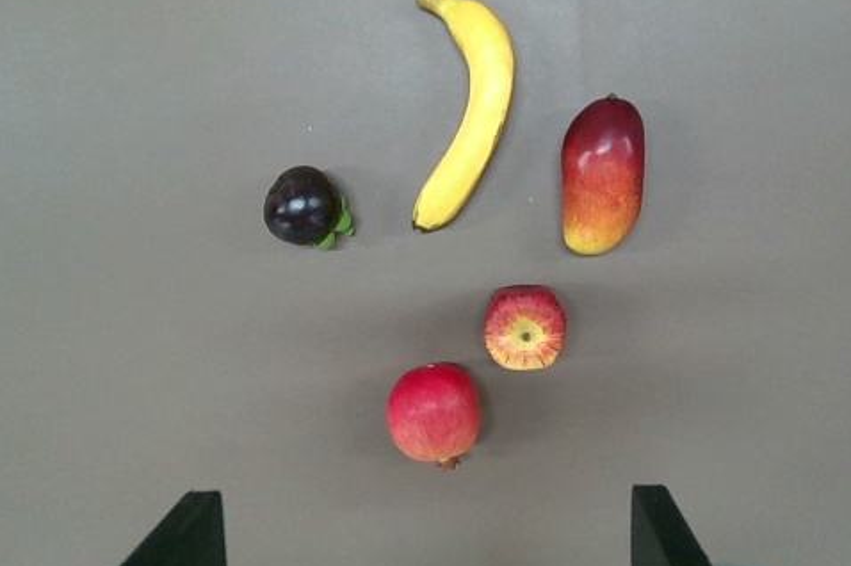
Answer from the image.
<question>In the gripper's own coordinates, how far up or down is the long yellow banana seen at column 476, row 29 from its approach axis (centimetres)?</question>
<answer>The gripper should go 19.2 centimetres up.</answer>
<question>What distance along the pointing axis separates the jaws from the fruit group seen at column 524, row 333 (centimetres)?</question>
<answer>Roughly 36.0 centimetres ahead of the tips.</answer>
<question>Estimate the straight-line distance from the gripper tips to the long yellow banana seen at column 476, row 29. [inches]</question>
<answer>Looks like 16.7 inches.</answer>
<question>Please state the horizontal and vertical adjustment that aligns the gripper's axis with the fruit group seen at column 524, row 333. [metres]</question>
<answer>Move 0.047 metres right and 0.039 metres down.</answer>
